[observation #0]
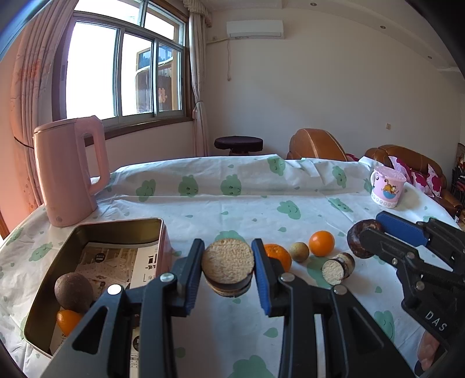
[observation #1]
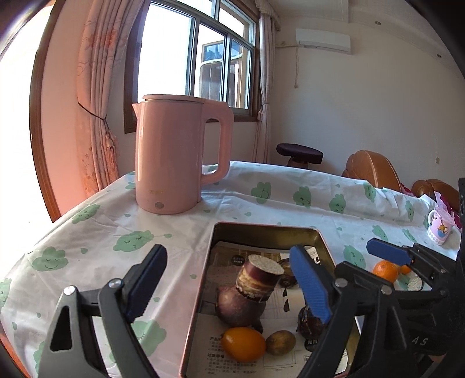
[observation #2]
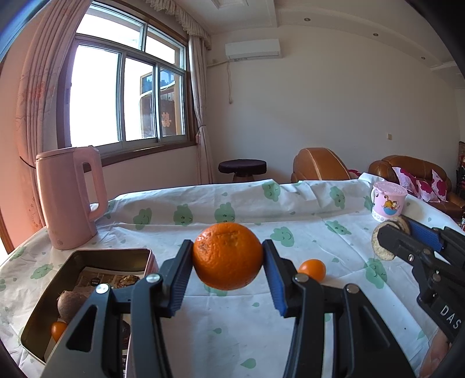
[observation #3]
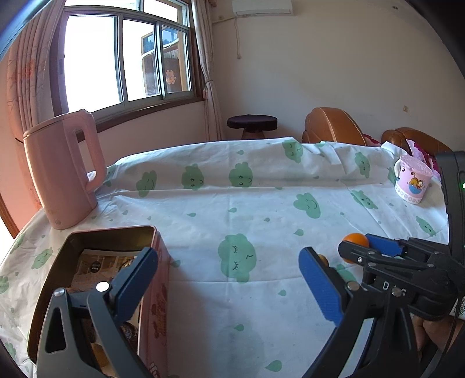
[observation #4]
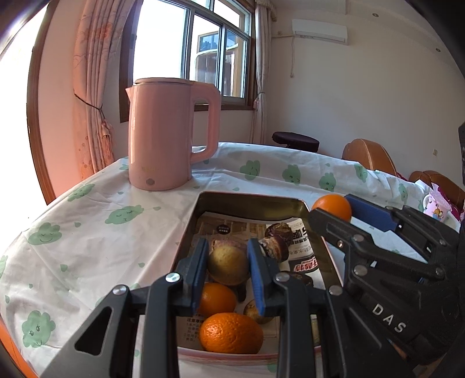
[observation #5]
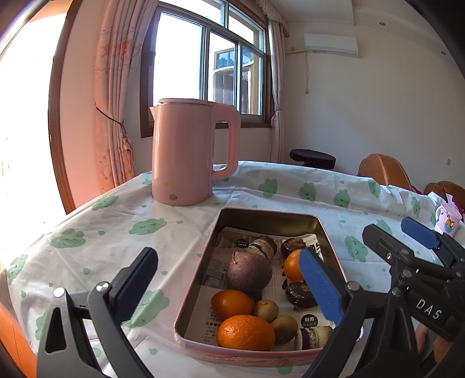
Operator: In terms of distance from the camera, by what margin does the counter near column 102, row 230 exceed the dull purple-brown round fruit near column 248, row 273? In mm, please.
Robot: 89
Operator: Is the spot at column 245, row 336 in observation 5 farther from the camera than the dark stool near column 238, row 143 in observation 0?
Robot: No
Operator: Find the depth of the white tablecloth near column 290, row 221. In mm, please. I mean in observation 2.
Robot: 370
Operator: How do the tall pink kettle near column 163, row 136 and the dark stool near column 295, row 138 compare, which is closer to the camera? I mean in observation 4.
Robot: tall pink kettle
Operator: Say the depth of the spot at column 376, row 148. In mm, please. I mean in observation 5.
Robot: 1731
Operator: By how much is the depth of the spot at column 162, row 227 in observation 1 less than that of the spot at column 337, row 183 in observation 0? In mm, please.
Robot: 105
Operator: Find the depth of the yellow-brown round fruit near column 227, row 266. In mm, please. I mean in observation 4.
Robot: 101
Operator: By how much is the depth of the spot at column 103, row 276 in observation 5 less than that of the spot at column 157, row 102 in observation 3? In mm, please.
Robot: 1257
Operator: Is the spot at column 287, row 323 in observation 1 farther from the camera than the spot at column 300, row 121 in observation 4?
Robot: No
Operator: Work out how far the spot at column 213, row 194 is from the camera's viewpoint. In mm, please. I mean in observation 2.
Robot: 409
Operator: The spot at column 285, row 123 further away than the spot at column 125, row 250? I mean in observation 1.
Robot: Yes
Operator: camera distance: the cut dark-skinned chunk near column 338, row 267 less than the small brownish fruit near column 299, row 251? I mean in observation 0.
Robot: Yes
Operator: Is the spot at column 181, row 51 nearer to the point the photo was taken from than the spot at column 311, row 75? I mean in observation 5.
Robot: Yes
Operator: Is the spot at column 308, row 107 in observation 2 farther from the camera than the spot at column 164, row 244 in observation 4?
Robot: Yes
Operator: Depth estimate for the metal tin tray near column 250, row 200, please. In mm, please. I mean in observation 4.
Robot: 252
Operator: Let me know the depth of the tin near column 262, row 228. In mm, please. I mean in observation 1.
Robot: 240
